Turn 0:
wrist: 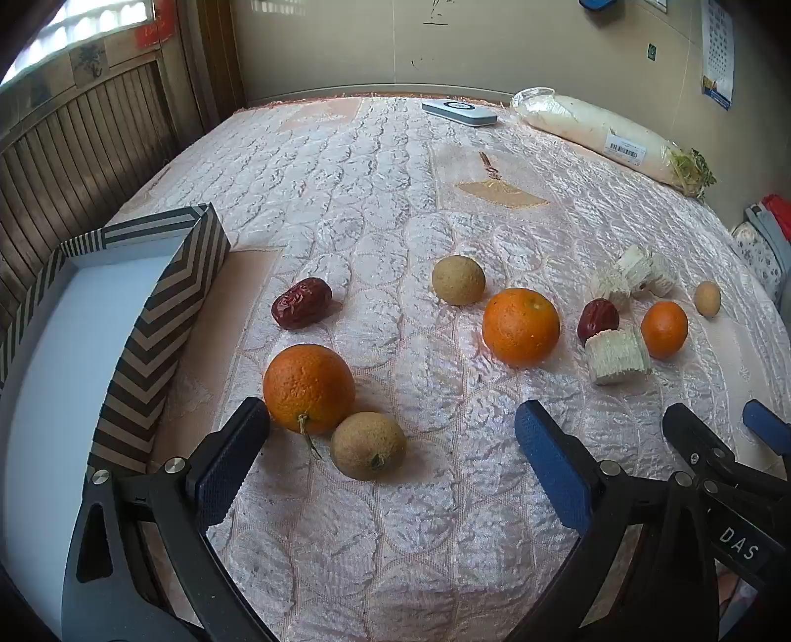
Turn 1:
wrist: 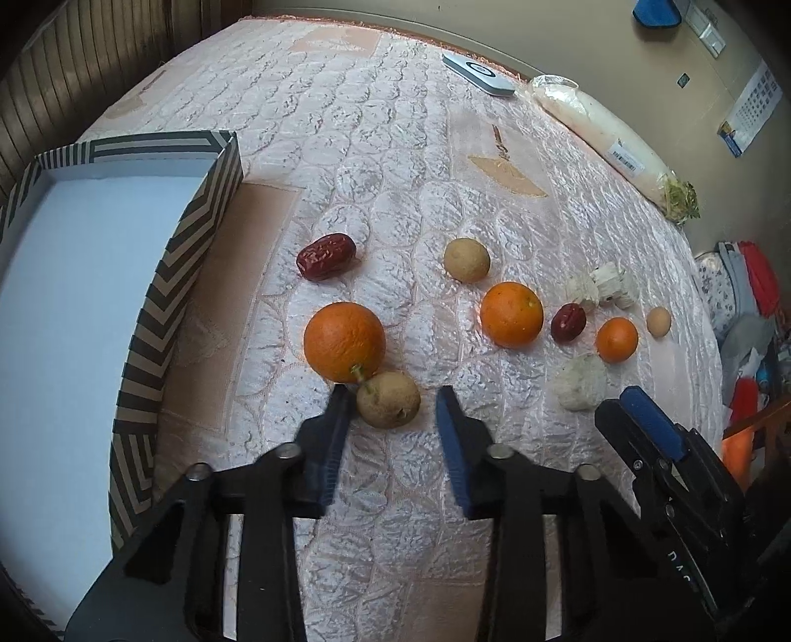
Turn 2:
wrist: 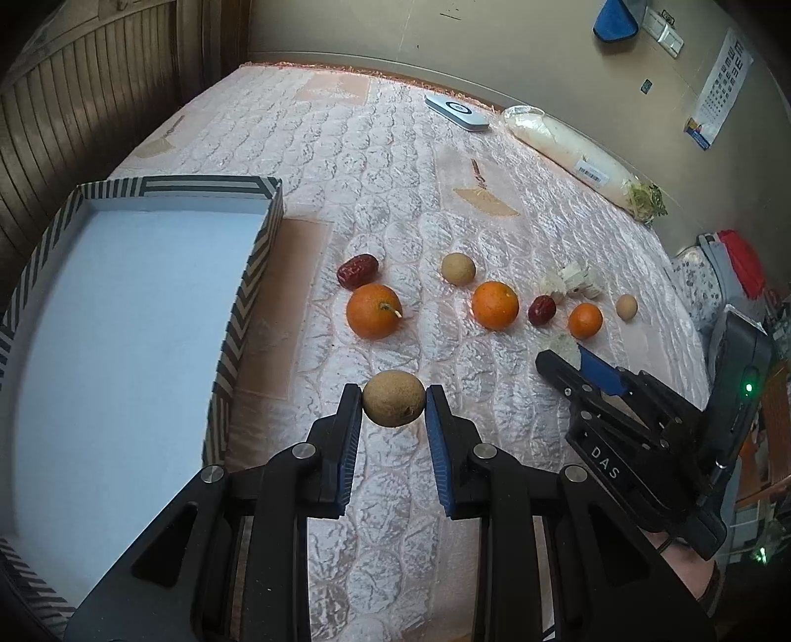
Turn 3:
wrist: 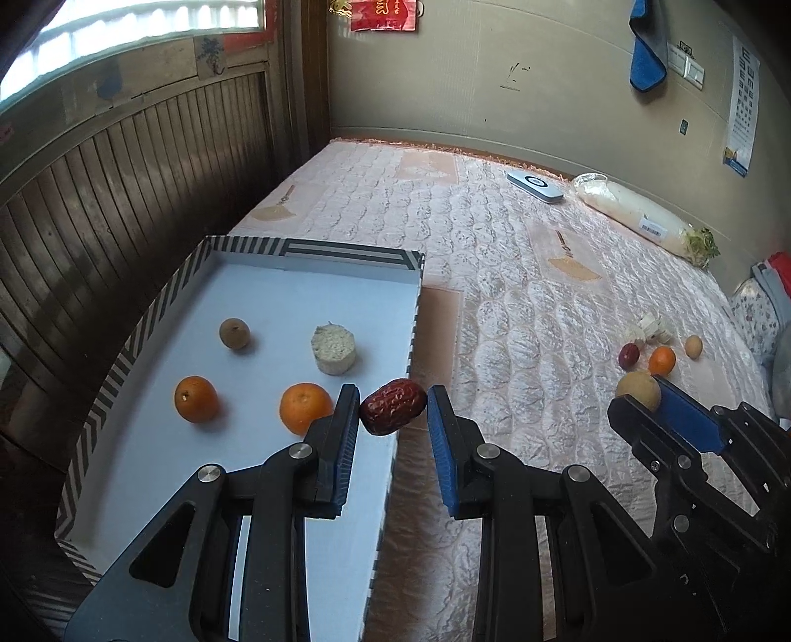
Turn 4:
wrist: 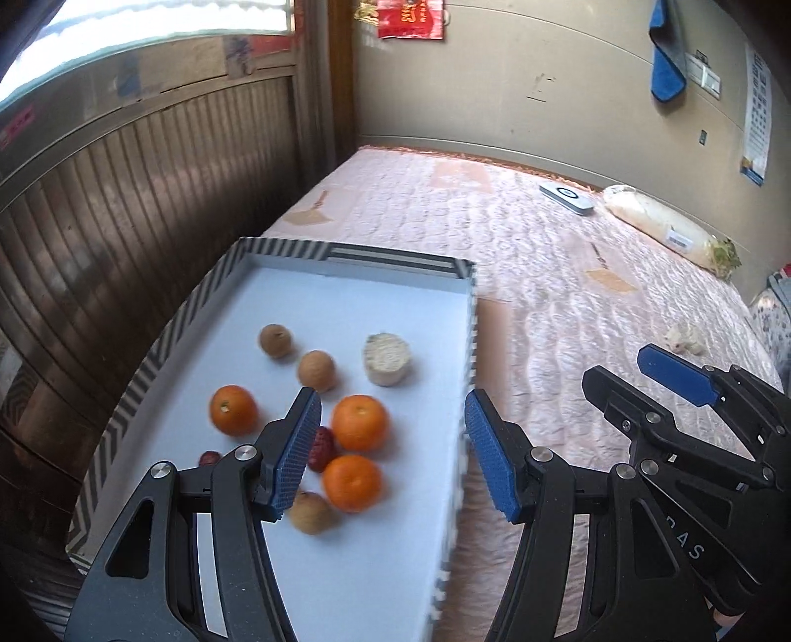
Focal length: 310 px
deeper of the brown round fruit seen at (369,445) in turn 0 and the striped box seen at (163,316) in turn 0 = The striped box.
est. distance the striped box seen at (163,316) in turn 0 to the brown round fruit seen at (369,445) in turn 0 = 108 millimetres.
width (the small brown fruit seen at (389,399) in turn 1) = 25 millimetres.
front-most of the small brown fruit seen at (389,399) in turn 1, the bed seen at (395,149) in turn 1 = The small brown fruit.
